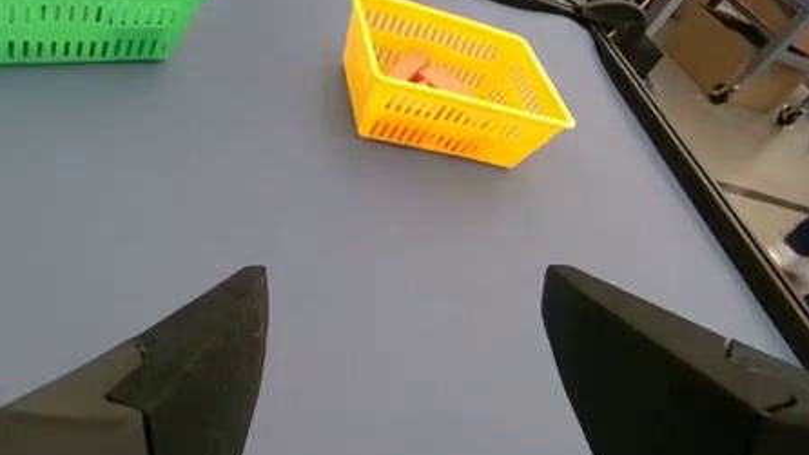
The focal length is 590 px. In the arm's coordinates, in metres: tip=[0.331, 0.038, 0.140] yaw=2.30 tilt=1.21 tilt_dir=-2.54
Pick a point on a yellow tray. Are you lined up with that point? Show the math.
Yellow tray: pixel (488, 127)
Where the gripper would land if lowered straight down: below the image
Offset right in the image ≈ 0.123 m
Offset up in the image ≈ 0.244 m
Image right, in the arm's axes = (cos(yaw), sin(yaw)) = (cos(2.30), sin(2.30)) = (-0.666, 0.746)
Image up, in the arm's axes = (-sin(yaw), cos(yaw)) = (-0.746, -0.666)
Move = offset right × image right + offset up × image up = 0.123 × (-0.666, 0.746) + 0.244 × (-0.746, -0.666) = (-0.264, -0.071) m
Target = tip + move = (0.331, 0.038) + (-0.264, -0.071) = (0.067, -0.033) m
Distance to move = √((-0.264)² + (-0.071)²) = 0.273 m
Lined up (within 0.02 m)? 0.273 ≥ 0.02, so no
